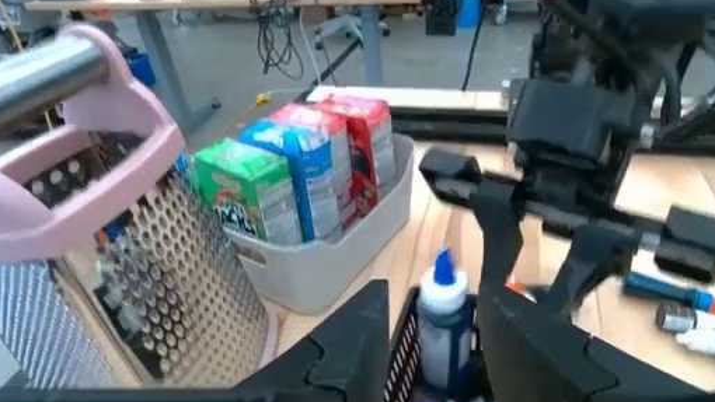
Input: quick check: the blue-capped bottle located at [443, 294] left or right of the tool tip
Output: Looks like right.
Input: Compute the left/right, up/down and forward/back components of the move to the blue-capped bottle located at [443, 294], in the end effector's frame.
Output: Move the gripper 1.8 cm right, 7.3 cm down and 14.0 cm forward.
